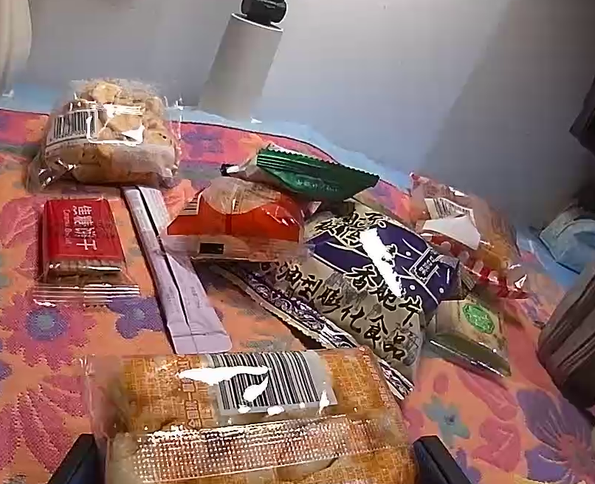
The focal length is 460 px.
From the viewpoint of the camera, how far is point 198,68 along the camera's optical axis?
42.4 centimetres

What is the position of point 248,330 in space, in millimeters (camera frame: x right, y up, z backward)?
(-22, -41, -205)

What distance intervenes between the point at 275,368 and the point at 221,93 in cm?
31.1

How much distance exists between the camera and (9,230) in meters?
0.196

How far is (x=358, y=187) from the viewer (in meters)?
0.263

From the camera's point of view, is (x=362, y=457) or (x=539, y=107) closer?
(x=362, y=457)

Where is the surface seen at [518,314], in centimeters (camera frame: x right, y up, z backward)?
(18.1, -5.2, -33.6)

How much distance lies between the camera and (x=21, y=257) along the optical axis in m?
0.185

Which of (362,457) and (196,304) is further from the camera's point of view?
(196,304)

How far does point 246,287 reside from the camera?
0.227 metres

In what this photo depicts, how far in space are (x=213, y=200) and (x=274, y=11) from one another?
0.706 ft

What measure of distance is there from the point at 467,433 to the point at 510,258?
0.153 metres

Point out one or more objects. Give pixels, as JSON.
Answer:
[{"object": "crinkly clear-wrapped pastry pack", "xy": [252, 448]}]

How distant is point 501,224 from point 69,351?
310mm

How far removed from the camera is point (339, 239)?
0.768 ft

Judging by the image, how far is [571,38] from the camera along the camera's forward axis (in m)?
0.464

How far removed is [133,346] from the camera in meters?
0.171
